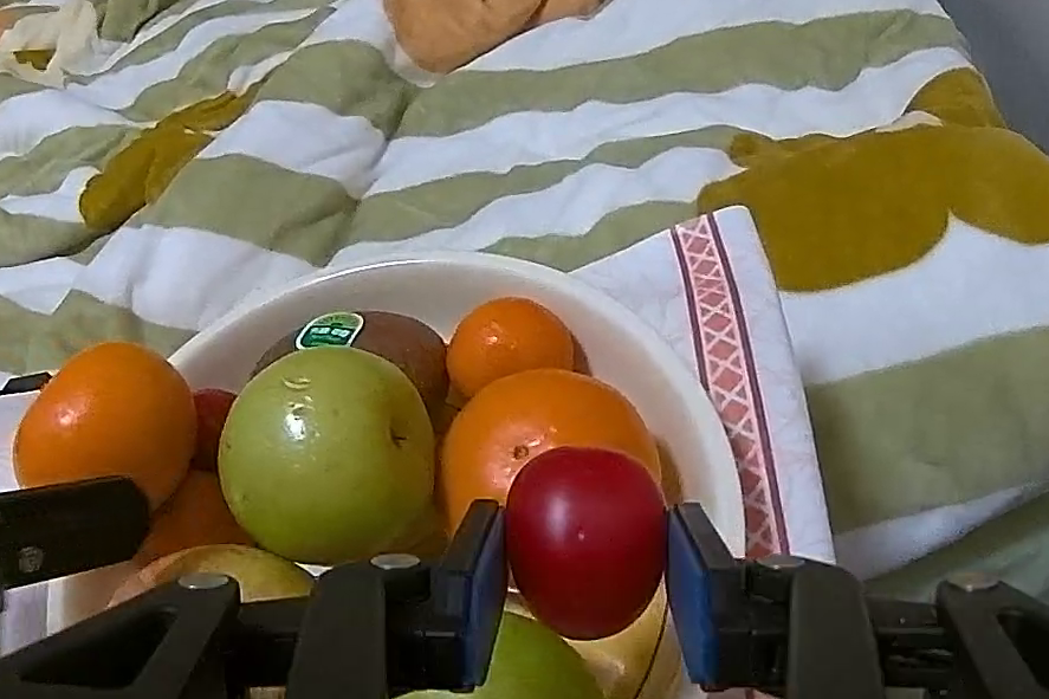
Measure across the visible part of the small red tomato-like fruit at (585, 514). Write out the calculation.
Actual size ≈ 3.1 cm
Opposite edges: (585, 447), (585, 639)
Apparent size = 639 - 447 = 192 px
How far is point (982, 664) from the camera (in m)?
0.072
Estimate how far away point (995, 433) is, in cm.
38.4
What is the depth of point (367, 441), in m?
0.193
